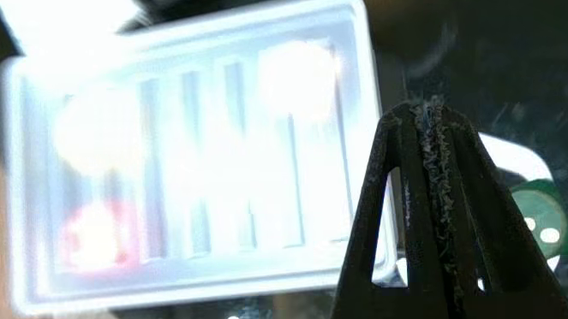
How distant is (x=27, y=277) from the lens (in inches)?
16.20

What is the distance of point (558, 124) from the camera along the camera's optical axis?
1.197ft

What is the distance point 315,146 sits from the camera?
0.380m

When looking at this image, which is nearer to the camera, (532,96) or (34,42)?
(532,96)

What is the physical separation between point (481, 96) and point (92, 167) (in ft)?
0.972

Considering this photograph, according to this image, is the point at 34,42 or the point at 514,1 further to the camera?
the point at 34,42

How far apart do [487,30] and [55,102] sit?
13.24 inches

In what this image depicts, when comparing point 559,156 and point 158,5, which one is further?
point 158,5

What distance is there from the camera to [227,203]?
15.83 inches

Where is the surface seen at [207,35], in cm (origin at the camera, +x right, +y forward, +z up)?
(-5.5, 41.6, 9.2)

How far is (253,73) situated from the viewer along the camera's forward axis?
403 mm

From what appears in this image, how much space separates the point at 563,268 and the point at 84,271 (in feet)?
1.128

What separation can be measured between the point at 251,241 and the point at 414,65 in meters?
0.174

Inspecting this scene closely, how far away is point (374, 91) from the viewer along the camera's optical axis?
37.2 centimetres

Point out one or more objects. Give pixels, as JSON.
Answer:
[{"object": "green rounded die", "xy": [541, 224]}]

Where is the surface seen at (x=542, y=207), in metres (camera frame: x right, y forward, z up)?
(0.159, 0.322, -0.030)

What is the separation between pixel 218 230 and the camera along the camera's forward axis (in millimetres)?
400

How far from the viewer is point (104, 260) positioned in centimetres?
43.2
